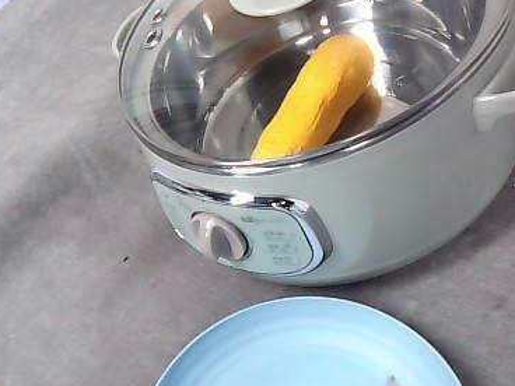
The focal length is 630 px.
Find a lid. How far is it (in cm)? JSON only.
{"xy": [209, 70], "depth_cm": 48.5}
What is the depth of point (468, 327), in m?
0.384
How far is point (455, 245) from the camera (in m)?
0.417
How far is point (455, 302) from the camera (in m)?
0.396
